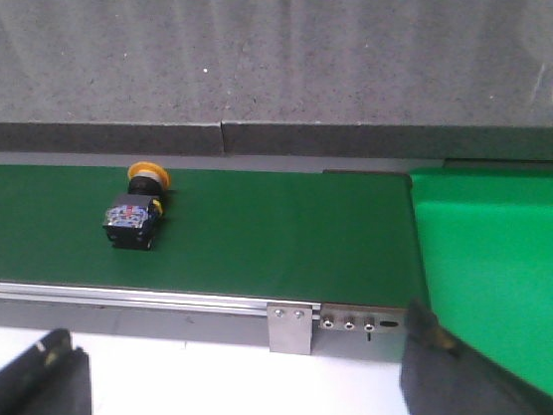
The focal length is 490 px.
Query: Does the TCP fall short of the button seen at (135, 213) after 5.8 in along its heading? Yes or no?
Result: yes
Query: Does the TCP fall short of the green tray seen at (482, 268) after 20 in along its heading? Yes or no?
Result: no
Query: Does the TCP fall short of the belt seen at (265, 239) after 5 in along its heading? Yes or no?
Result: yes
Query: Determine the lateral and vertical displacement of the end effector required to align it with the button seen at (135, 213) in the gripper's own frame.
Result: 3.3 in left, then 2.3 in down
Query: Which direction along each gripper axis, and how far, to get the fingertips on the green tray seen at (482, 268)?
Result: 8.8 in right, then 4.8 in down, then 12.3 in forward
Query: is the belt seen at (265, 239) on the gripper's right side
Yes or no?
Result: yes
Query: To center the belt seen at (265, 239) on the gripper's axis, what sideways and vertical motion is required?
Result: 0.9 in right, then 3.2 in down
